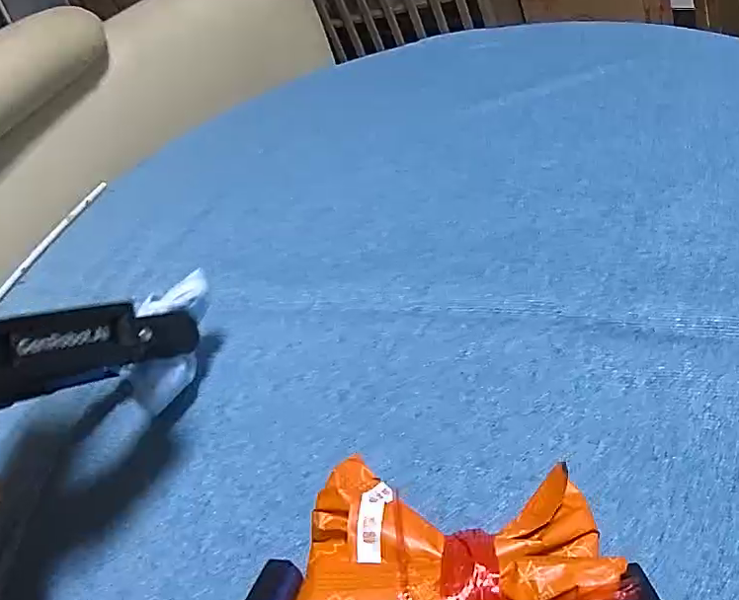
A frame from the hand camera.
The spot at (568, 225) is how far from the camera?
Roughly 10.2in.

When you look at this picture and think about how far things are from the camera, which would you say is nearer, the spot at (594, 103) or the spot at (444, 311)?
The spot at (444, 311), by the look of it.

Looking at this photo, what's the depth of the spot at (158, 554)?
7.9in from the camera.

